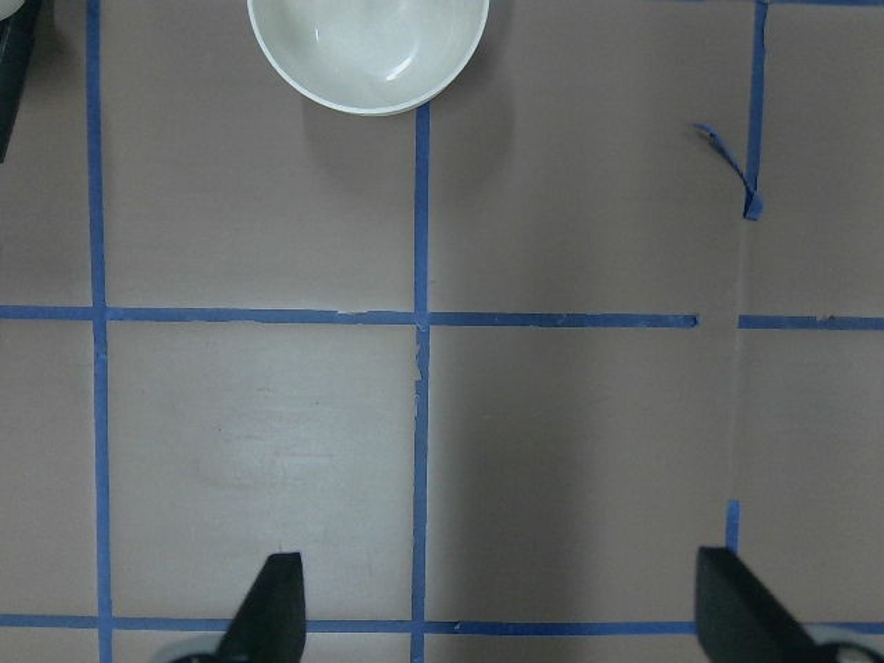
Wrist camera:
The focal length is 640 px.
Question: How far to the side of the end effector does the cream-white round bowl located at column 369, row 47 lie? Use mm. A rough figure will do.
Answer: Left by 70 millimetres.

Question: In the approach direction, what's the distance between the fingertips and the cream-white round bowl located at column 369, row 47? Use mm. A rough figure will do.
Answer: 327 millimetres.

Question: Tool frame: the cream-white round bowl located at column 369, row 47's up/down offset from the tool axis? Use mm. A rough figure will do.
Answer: Up by 228 millimetres.

